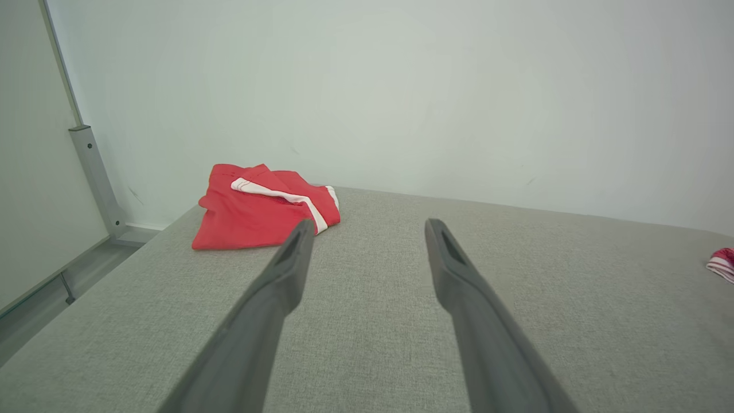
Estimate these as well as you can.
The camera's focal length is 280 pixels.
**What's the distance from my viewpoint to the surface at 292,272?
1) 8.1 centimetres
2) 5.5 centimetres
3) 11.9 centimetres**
1) 8.1 centimetres

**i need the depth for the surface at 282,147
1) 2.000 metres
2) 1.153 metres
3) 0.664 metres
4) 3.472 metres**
3) 0.664 metres

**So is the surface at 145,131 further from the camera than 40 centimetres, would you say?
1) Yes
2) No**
1) Yes

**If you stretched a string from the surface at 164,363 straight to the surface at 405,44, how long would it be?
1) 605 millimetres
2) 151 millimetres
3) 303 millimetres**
1) 605 millimetres

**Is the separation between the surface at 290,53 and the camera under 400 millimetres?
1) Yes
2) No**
2) No

